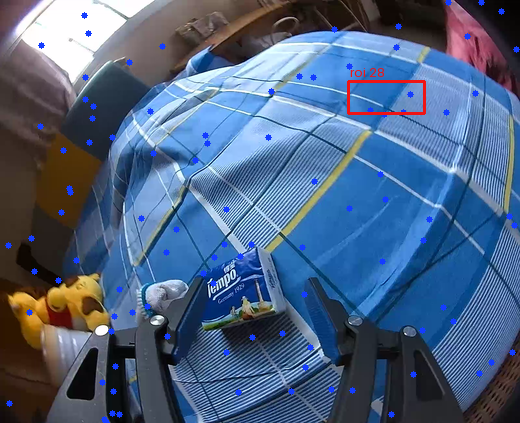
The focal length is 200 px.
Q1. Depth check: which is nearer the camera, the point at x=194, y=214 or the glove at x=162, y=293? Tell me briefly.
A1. I'd say the glove at x=162, y=293.

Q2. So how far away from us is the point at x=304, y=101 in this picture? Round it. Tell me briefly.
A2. About 8 inches from the camera.

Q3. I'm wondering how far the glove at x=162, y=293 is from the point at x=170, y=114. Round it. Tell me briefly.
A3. Around 14 inches.

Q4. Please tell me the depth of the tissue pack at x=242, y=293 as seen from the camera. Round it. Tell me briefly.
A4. 6 inches from the camera.

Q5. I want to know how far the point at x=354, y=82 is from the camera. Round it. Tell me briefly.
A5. Estimated at 7 inches.

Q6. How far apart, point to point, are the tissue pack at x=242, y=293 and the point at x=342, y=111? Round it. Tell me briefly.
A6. ~8 inches

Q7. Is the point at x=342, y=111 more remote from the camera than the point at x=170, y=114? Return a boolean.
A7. false

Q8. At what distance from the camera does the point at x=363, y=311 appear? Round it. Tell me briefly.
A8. Roughly 4 inches from the viewpoint.

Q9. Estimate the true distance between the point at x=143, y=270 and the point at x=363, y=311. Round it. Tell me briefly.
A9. I'd say 12 inches.

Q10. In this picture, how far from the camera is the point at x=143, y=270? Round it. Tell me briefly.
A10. Close to 11 inches.

